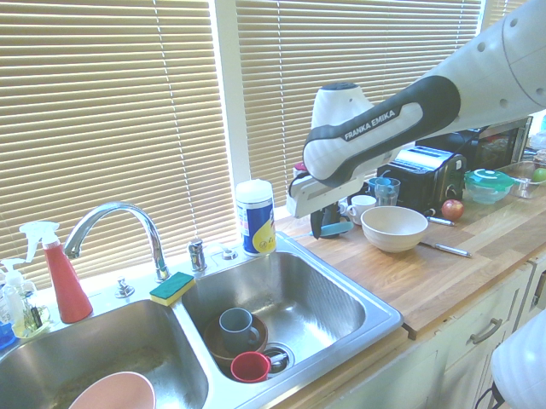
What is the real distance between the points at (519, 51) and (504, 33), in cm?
2.9
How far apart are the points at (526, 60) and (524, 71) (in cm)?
1.1
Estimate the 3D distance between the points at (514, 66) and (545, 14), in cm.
4.8
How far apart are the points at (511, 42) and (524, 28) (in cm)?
1.4
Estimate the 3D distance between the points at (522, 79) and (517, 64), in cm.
1.7
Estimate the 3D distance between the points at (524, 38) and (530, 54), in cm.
1.7
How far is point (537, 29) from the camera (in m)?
0.33
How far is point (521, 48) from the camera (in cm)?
34.0
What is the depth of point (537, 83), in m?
0.34
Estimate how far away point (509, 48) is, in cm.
34.8
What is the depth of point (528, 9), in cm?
34.1
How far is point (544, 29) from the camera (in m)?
0.32
